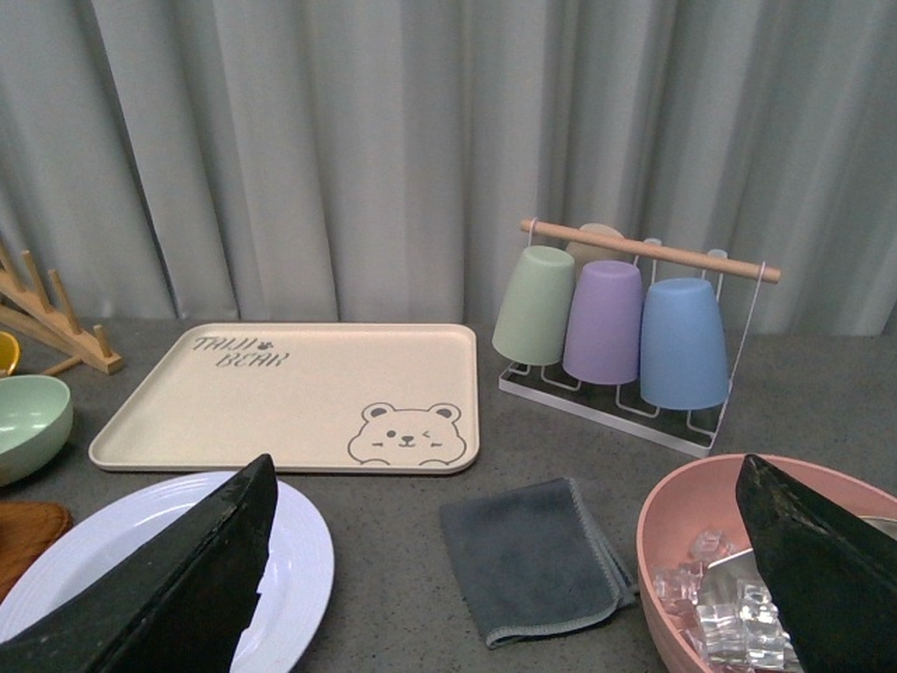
What direction, left or right, puts the gripper in line with the grey cloth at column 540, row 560? Answer: Right.
From the wrist camera's point of view, how high or low is the grey cloth relative to the gripper's aim? Answer: Down: 11.4in.
The grey cloth — depth? Answer: Approximately 16.8in.
